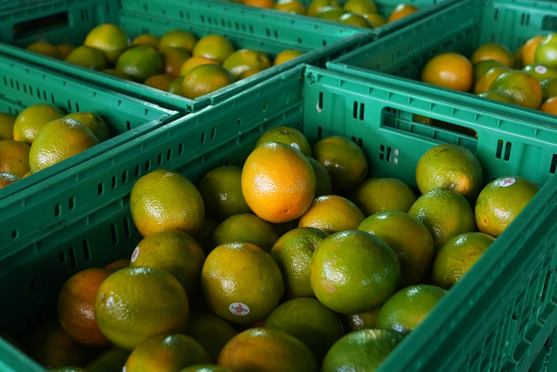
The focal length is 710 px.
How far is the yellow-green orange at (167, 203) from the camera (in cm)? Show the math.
Endpoints: (130, 203), (203, 203)
Actual size ≈ 7.6 cm
Apparent size = 203 − 130 = 73 px
Depth = focal length × actual size / apparent size = 710 × 7.6 / 73 = 73.9 cm
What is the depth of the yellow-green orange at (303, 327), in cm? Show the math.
Endpoints: (279, 305), (333, 343)
Actual size ≈ 6.1 cm
Apparent size = √((333 − 279)² + (343 − 305)²) = 66 px
Depth = focal length × actual size / apparent size = 710 × 6.1 / 66 = 65.6 cm
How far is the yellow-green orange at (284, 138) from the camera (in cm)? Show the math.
Endpoints: (255, 144), (311, 153)
Actual size ≈ 7.0 cm
Apparent size = √((311 − 255)² + (153 − 144)²) = 57 px
Depth = focal length × actual size / apparent size = 710 × 7.0 / 57 = 87.2 cm
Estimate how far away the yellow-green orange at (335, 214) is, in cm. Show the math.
Endpoints: (307, 209), (362, 221)
Actual size ≈ 6.0 cm
Apparent size = √((362 − 307)² + (221 − 209)²) = 56 px
Depth = focal length × actual size / apparent size = 710 × 6.0 / 56 = 76.1 cm
